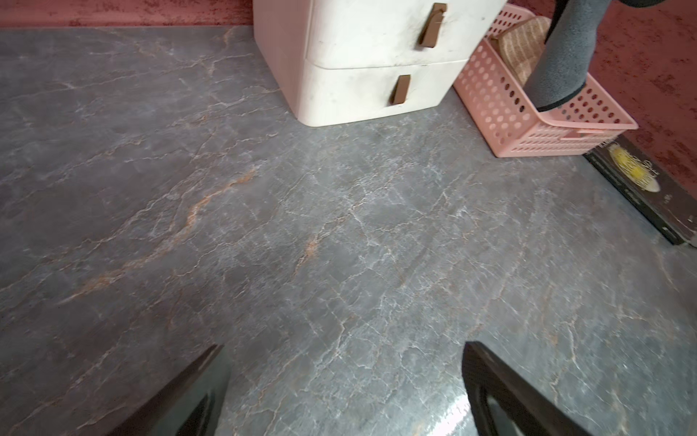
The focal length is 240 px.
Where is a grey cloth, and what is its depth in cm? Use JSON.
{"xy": [555, 82], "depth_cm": 35.1}
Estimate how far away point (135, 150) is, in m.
0.241
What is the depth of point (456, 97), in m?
0.456
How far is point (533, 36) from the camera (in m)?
0.517
